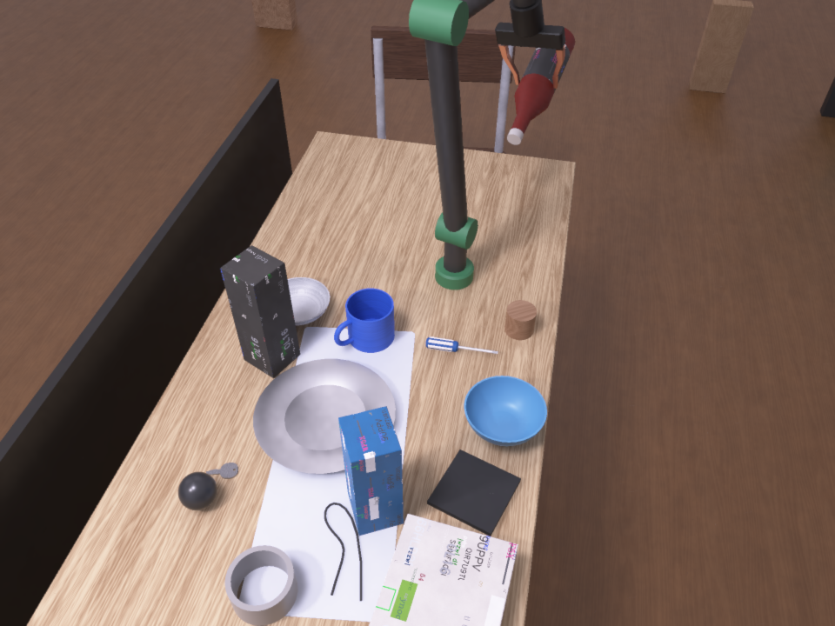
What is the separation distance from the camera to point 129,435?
133.0 centimetres

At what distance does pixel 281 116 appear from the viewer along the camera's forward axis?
1.825m

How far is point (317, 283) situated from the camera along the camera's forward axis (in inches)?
54.96

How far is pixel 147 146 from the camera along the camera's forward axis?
3181mm

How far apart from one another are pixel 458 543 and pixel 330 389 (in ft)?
1.234

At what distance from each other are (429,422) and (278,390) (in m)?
0.263

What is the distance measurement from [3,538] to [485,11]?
390.8 cm

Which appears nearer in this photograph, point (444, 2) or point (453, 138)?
point (444, 2)

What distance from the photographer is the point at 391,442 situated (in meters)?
0.939

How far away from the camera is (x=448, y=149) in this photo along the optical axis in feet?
3.804

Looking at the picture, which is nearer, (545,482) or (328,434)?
(328,434)

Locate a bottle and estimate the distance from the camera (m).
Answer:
[537, 87], 1.484 m

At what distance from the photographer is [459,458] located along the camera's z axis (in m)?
1.142

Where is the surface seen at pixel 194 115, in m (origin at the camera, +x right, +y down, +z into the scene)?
(-1.044, -0.926, 3.369)

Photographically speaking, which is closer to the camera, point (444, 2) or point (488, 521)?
point (444, 2)

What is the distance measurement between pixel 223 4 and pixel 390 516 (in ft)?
13.123

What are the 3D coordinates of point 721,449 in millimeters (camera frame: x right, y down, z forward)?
(875, 395, 2072)

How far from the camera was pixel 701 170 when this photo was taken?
305.8 centimetres
